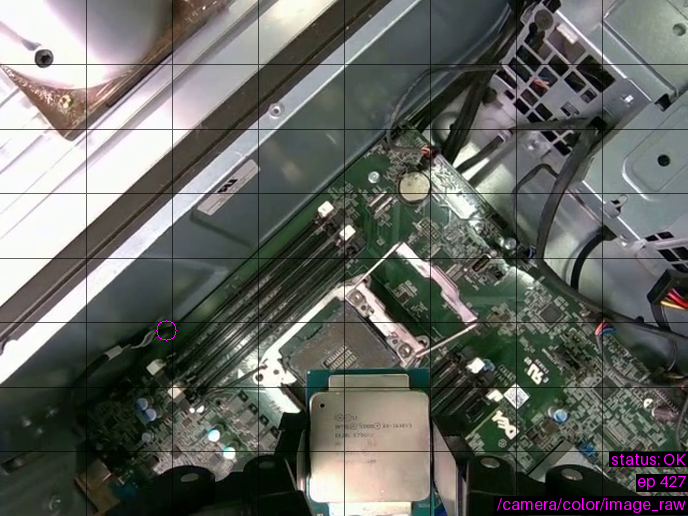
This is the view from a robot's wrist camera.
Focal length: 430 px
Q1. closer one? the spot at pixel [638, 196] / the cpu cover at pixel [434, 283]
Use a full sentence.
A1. In this photo, of the spot at pixel [638, 196] and the cpu cover at pixel [434, 283], the one closer to the camera is the spot at pixel [638, 196].

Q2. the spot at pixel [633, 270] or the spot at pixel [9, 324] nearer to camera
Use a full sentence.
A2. In the depth comparison of the spot at pixel [633, 270] and the spot at pixel [9, 324], the closer one is the spot at pixel [9, 324].

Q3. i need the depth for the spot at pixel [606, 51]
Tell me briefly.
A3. The camera depth at the spot at pixel [606, 51] is 0.21m.

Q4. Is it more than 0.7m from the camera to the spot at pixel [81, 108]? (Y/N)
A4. N

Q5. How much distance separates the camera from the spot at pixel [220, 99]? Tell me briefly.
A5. The spot at pixel [220, 99] sits 0.32m from the camera.

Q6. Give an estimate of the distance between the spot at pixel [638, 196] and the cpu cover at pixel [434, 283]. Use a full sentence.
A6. The distance separating the spot at pixel [638, 196] and the cpu cover at pixel [434, 283] is roughly 0.12m.

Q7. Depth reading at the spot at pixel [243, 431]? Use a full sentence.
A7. The spot at pixel [243, 431] appears at a camera distance of 0.28m.

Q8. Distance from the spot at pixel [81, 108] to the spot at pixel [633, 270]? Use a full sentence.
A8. The distance of the spot at pixel [633, 270] from the spot at pixel [81, 108] is about 0.42m.

